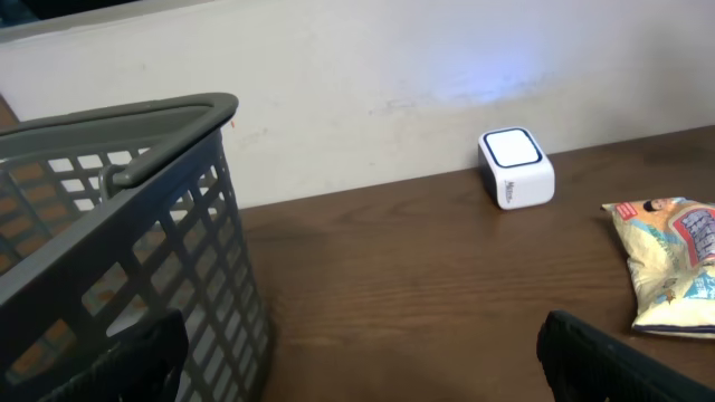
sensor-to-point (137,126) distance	32.4 centimeters
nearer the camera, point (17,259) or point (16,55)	point (17,259)
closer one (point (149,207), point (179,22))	point (149,207)
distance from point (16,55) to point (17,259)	39.8 centimeters
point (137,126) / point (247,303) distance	18.6 centimeters
